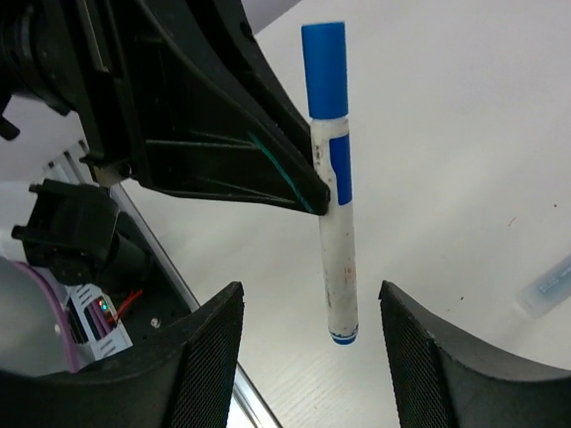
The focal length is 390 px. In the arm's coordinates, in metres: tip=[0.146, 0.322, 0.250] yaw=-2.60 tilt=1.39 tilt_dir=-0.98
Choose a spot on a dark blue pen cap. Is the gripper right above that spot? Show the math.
Dark blue pen cap: pixel (322, 39)
Where the gripper would land: (333, 324)
Offset right in the picture ≈ 0.020 m (measured in the arm's xy plane; from this camera angle, the point appears left of the landing spot)
Offset up in the picture ≈ 0.063 m
Picture right, in the arm's axes = (cos(yaw), sin(yaw)) = (cos(-2.60), sin(-2.60)) = (-0.857, -0.516)
Picture up, in the arm's axes = (-sin(yaw), cos(yaw)) = (0.516, -0.857)
Move = offset right × picture right + offset up × picture up = 0.020 × (-0.857, -0.516) + 0.063 × (0.516, -0.857) = (0.015, -0.064) m
Target = tip + move = (0.146, 0.322) + (0.015, -0.064) = (0.161, 0.258) m
Length of the move = √(0.015² + (-0.064)²) = 0.066 m
Lined up (within 0.02 m)? 0.066 ≥ 0.02, so no
